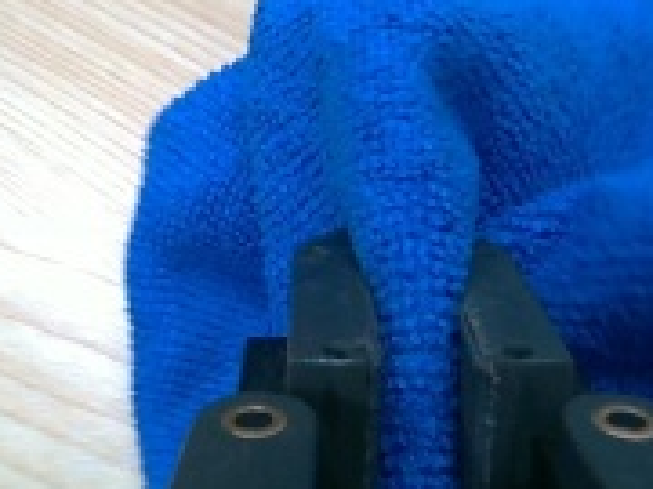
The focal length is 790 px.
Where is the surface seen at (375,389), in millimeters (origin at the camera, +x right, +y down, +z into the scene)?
(5, 14, 76)

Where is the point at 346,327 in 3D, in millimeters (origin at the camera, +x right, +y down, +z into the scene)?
(2, 9, 81)

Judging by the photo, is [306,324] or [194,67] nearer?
[306,324]

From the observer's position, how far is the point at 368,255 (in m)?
0.094

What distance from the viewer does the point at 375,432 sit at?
0.253 ft

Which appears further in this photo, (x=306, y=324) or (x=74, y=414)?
(x=74, y=414)

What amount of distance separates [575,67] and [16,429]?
0.115 m

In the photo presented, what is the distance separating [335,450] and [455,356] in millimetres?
18

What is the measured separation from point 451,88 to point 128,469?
82mm

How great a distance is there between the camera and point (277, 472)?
6.2 cm

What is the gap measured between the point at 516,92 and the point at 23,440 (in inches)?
4.08

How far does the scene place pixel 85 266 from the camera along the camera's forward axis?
15.6 centimetres

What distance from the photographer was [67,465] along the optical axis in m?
0.137

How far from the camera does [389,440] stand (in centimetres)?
8.2

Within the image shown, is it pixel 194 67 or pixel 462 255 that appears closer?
pixel 462 255

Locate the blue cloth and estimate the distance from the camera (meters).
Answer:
(578, 85), 0.127 meters

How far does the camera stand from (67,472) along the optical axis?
13.7 centimetres

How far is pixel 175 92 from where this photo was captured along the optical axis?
6.92 inches
